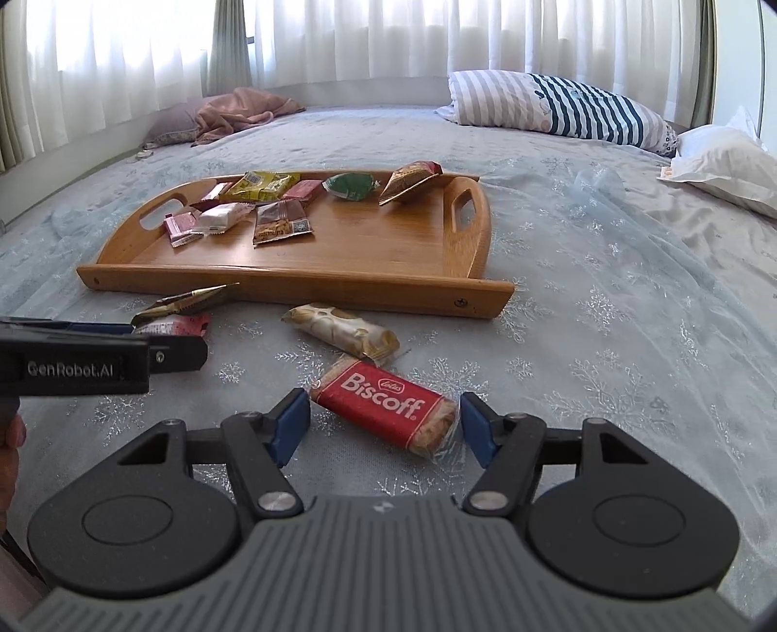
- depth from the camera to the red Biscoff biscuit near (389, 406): 5.4 in
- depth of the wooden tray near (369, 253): 10.9 in
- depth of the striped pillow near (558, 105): 37.7 in
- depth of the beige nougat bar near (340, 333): 7.5 in
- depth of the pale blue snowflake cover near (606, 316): 8.5 in
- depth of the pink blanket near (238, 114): 39.6 in
